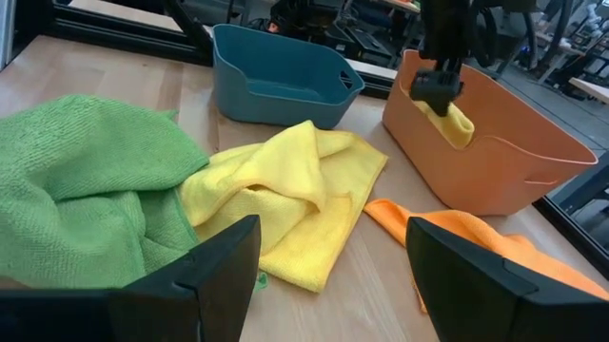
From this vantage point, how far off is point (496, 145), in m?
Looks like 0.331 m.
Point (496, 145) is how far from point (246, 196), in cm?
Around 27.2 cm.
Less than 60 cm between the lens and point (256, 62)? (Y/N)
Y
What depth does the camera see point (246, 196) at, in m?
I'd estimate 0.234 m.
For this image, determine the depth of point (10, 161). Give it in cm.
Looks like 17.5 cm.
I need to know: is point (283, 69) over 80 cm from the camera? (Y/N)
N
